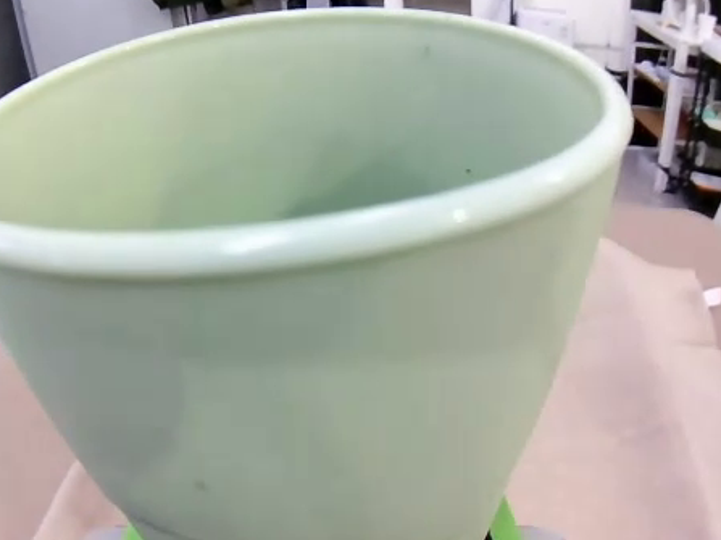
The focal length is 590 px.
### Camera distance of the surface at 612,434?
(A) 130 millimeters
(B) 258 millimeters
(B)

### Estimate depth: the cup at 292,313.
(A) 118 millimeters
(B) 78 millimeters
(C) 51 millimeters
(C)

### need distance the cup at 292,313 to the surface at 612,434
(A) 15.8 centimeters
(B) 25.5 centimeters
(B)

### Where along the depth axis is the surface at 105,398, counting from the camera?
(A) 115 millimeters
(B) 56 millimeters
(B)

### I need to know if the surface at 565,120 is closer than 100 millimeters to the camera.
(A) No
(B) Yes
(B)

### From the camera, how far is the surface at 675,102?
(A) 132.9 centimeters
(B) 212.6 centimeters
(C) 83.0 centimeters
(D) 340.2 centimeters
(B)

